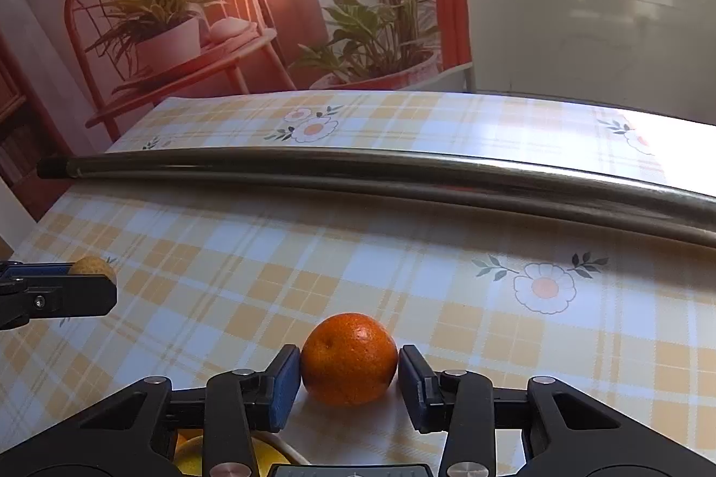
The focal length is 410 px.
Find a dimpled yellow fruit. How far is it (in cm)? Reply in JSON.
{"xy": [87, 266], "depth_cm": 16.3}
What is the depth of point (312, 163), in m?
0.247
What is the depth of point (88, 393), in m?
0.199
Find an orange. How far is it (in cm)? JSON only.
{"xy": [348, 358], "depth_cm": 13.1}
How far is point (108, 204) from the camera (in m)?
0.340
